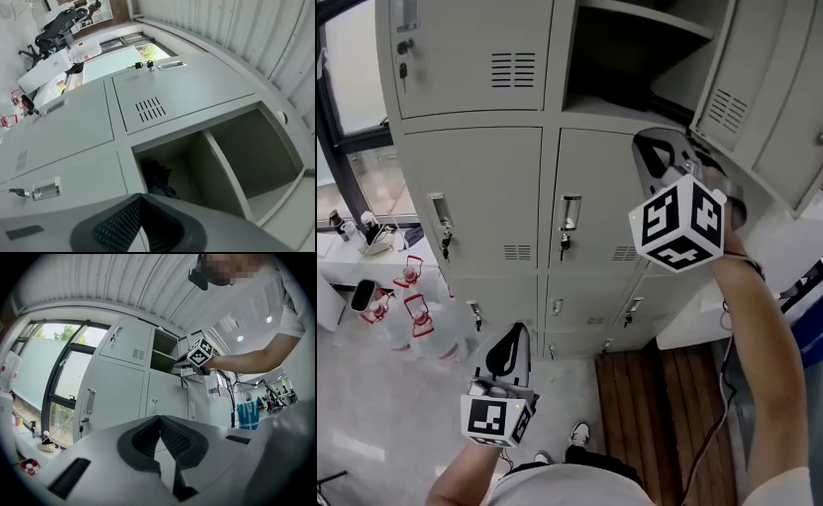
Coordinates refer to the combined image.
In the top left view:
> Which of the spot at pixel (64,80) and the open locker @ (222,169) is the camera farther from?
That's the spot at pixel (64,80).
> the spot at pixel (60,68) vs the umbrella @ (159,175), which is further away
The spot at pixel (60,68), I'd say.
> Could you estimate how far the spot at pixel (195,54) is from the camera?
About 449 millimetres from the camera.
> I want to know how far the spot at pixel (61,80) is from the camera.
Close to 1472 millimetres.
